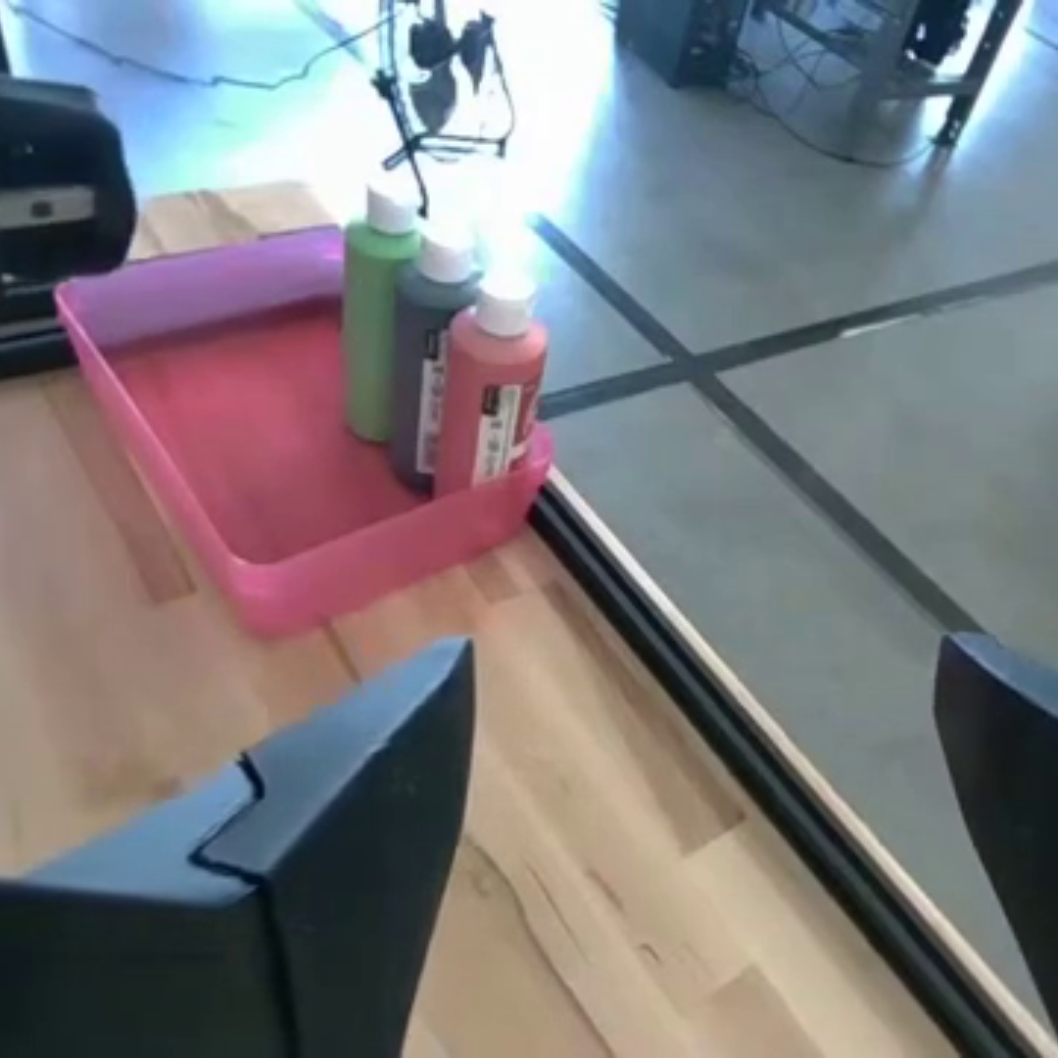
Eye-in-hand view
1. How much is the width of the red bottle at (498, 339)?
45 mm
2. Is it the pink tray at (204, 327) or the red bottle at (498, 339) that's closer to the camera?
The red bottle
